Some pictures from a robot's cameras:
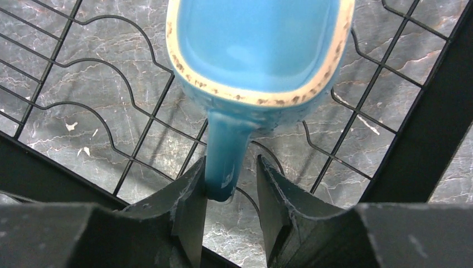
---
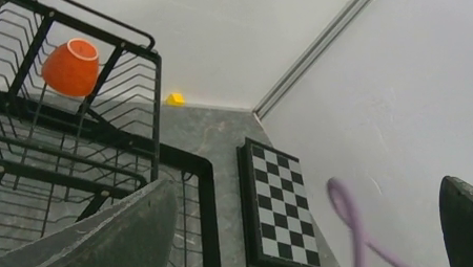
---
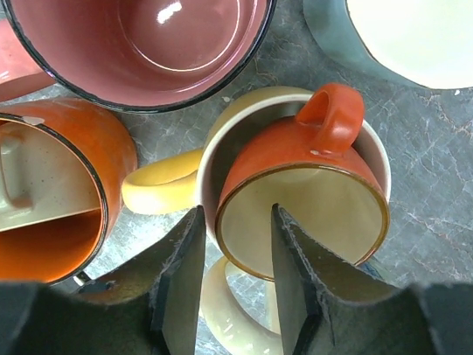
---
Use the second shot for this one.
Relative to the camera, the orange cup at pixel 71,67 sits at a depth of 594 millimeters.
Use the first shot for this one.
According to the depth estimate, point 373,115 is 187 millimeters from the camera.
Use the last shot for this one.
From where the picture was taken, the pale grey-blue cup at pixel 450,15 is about 129 millimeters away.
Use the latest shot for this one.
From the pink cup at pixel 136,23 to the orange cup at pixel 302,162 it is 152 millimeters.
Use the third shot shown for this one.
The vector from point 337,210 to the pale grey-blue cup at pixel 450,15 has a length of 82 millimeters.
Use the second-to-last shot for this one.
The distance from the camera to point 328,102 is 1091 millimeters.
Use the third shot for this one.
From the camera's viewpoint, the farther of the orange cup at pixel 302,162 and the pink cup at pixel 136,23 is the pink cup.
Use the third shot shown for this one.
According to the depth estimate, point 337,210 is 157 millimeters from the camera.
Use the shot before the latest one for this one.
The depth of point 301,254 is 899 millimeters.
